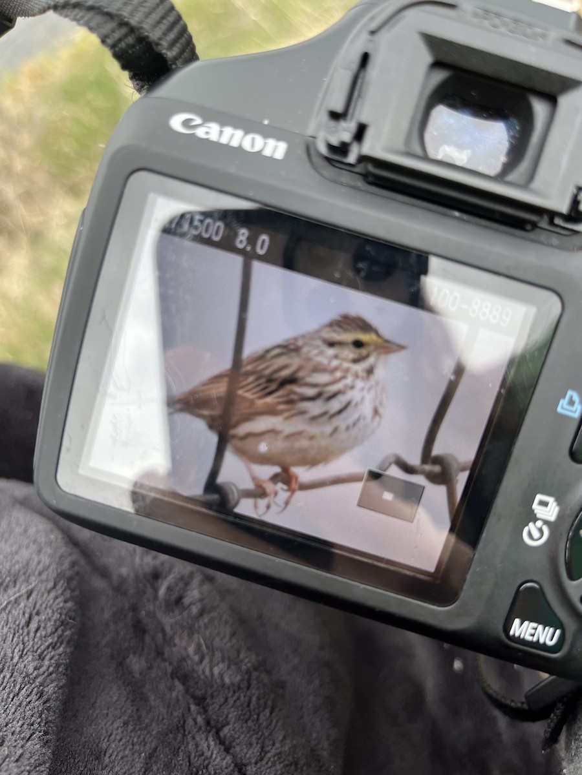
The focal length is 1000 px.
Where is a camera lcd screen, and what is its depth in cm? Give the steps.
Pixel: (302, 390)
Edges: (88, 328), (511, 444)
Apparent size = sqrt((511 - 88)^2 + (444 - 328)^2) = 439 px
True size: about 6.2 cm
Distance = focal length * true size / apparent size = 1000 * 6.2 / 439 = 14.1 cm
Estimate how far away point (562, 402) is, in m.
0.14
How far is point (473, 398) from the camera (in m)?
0.14
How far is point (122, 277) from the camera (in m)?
0.14
